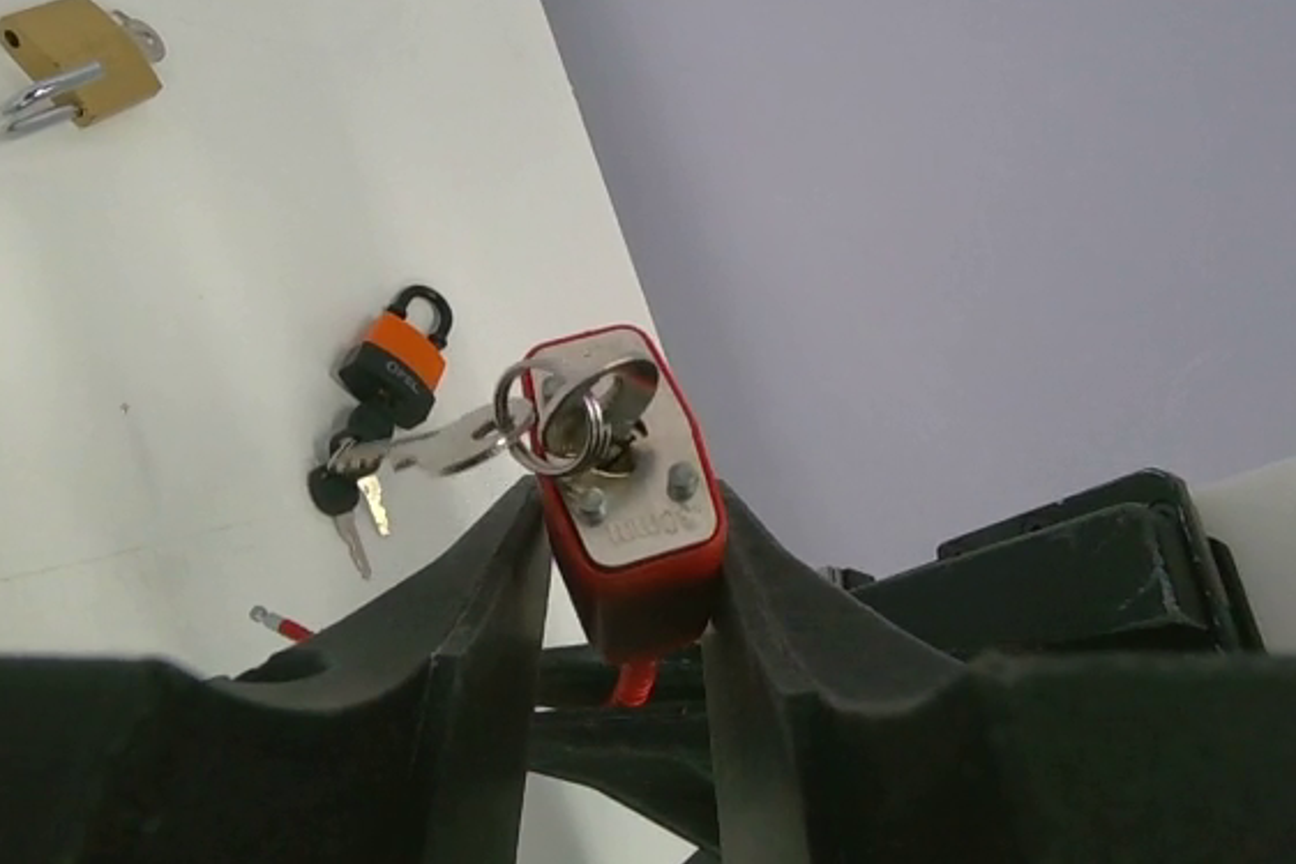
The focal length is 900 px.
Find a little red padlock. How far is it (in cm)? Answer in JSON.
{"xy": [397, 365], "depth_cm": 42.5}
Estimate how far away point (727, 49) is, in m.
0.646
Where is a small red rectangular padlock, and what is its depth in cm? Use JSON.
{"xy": [639, 524], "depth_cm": 11.3}
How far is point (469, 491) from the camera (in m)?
0.462
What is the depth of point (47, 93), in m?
0.327
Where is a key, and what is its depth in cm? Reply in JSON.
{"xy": [337, 496], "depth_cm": 39.8}
